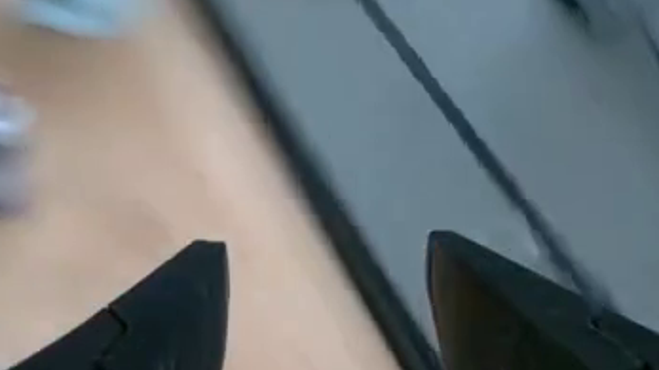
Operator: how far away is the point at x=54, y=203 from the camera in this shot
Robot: 40.0 centimeters
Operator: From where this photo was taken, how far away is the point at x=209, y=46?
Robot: 52.6 centimeters
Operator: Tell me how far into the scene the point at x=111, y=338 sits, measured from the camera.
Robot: 6.5 centimeters
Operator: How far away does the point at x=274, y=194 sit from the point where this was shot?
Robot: 47.3 centimeters
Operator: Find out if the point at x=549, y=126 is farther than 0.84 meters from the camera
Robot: yes
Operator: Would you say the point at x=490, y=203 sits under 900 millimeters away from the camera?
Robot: no
